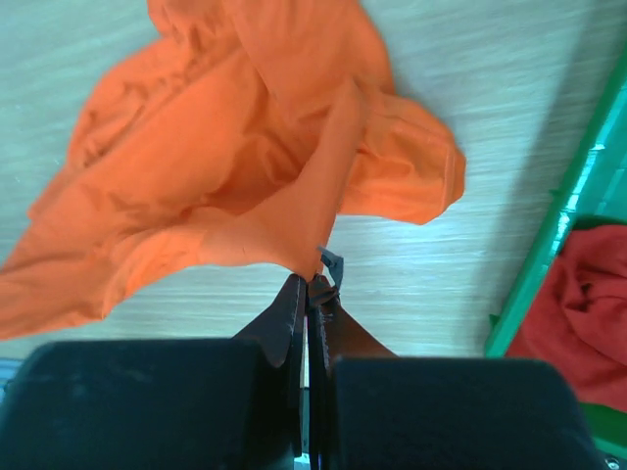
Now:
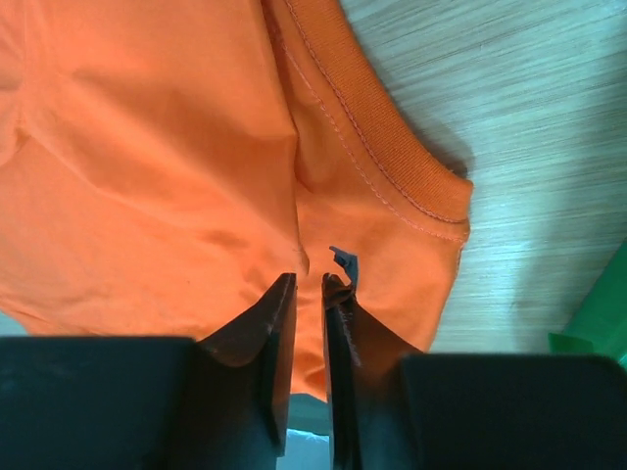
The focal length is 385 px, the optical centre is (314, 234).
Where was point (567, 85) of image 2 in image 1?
[506, 167]
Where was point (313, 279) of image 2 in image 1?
hidden
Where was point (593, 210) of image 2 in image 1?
[514, 233]
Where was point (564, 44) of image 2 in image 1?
[505, 149]
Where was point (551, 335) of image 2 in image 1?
[489, 315]
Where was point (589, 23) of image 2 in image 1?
[514, 142]
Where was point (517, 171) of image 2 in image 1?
[481, 206]
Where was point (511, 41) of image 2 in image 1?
[485, 143]
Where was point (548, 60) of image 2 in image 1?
[499, 154]
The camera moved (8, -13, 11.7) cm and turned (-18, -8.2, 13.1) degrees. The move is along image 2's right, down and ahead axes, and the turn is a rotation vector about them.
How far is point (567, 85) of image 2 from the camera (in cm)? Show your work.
In image 1: (506, 167)
Lens distortion: small
Without the rotation = (506, 167) rotated by (18, 8.2, -13.1) degrees = (574, -45)
Disparity in y = -45 - 85 = -130 px
Pixels from centre = -45 - 234 = -279 px
Depth = (focal length * move down - pixels from centre * move ahead) / disparity = (385 * (-13) - (-279) * 11.7) / (-130) = (-5005 - (-3264.3)) / (-130) = -1740.7 / (-130) = 13.4 cm
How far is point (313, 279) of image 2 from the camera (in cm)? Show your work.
In image 1: hidden, so can't triangulate
Estimated depth: about 24.1 cm
